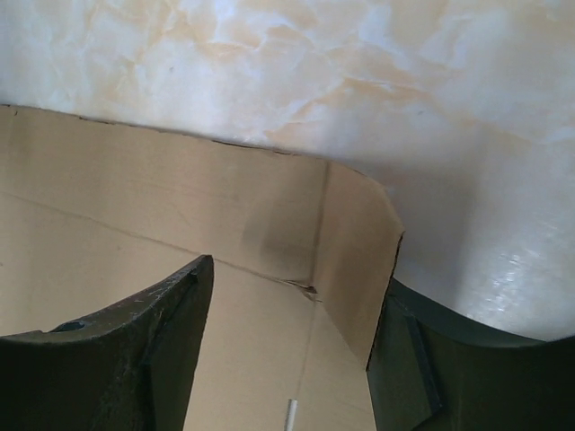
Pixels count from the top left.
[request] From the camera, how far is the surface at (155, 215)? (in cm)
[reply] 19.2 centimetres
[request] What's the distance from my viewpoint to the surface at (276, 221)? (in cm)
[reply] 16.4 centimetres
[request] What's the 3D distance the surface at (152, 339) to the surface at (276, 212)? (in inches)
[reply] 3.6 inches
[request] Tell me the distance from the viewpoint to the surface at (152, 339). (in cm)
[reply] 8.1 centimetres
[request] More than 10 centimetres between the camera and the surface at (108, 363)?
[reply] no
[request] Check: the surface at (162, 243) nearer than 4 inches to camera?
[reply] no
